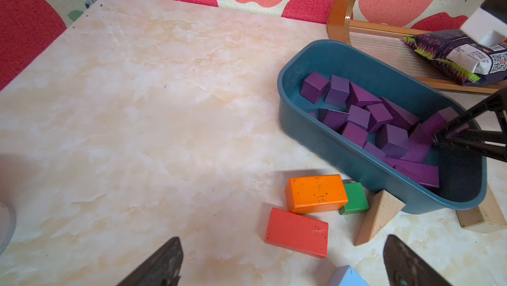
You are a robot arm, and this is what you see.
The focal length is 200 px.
> Range to the flat red rectangular block?
19 centimetres
